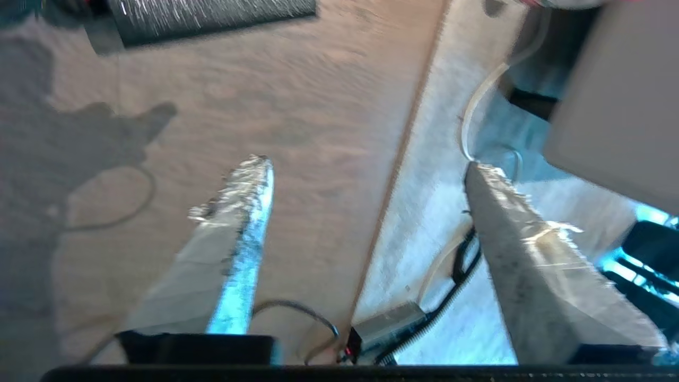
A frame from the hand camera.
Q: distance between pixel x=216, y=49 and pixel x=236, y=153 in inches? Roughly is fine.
5
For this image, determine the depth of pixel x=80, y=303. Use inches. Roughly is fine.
17
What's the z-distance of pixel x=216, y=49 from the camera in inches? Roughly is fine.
16
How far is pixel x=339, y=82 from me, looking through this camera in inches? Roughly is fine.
20
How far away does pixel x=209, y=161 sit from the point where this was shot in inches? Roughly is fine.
18
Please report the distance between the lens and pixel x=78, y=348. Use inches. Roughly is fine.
18
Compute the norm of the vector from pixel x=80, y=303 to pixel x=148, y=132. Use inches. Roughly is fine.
10
